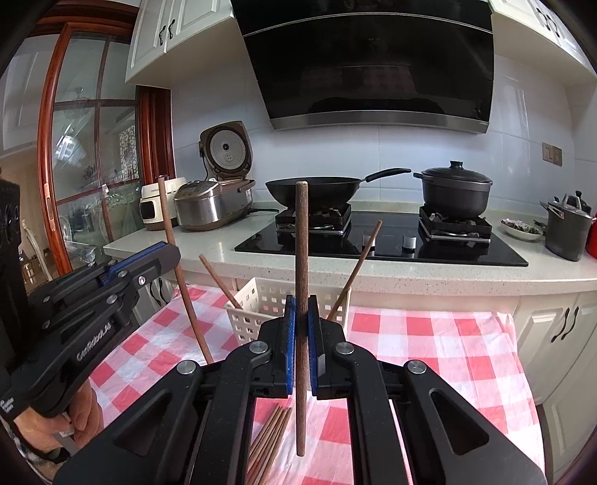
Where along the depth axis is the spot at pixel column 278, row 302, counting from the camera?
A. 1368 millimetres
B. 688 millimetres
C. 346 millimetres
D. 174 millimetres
C
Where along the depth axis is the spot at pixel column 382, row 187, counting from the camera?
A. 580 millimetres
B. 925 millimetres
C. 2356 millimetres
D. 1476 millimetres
B
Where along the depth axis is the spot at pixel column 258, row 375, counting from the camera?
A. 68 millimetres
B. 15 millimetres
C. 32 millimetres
A
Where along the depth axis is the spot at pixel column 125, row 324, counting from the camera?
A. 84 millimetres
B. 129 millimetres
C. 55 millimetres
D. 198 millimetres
A
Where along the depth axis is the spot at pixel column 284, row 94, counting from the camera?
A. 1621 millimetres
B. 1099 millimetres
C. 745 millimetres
C
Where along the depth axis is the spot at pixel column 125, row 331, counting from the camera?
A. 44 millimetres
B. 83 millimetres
B
